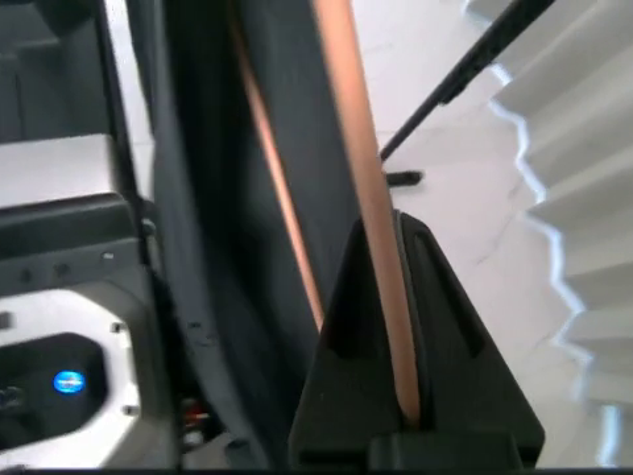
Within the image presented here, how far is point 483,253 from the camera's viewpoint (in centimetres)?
129.5

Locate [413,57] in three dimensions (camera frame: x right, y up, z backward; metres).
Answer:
(0.329, 0.608, -1.408)

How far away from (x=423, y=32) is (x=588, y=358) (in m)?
1.210

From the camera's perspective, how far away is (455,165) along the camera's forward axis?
53.32 inches

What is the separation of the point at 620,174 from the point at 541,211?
28.3 cm

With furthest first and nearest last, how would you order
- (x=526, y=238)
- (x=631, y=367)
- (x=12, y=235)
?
(x=526, y=238) > (x=631, y=367) > (x=12, y=235)

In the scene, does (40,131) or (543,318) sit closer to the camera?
(40,131)

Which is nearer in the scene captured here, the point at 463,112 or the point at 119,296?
the point at 119,296

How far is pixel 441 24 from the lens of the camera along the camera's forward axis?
1.475 metres

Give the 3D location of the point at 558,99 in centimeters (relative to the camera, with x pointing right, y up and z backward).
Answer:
(76.8, 43.8, -128.1)

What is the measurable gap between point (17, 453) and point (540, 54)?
1522 mm

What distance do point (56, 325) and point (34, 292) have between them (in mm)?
32

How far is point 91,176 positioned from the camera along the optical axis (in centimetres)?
33.5

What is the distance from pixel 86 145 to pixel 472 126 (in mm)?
1321

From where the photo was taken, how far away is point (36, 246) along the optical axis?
0.339m

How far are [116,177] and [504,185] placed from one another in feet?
4.301

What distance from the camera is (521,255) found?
1327mm

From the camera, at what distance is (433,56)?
1.431 m

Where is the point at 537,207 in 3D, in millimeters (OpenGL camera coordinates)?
(728, 98, -1341)

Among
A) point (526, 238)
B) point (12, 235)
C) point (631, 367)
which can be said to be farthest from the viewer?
point (526, 238)

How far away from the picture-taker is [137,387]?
1.052ft

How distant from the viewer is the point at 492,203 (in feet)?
4.432

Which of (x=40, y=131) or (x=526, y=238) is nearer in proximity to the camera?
(x=40, y=131)
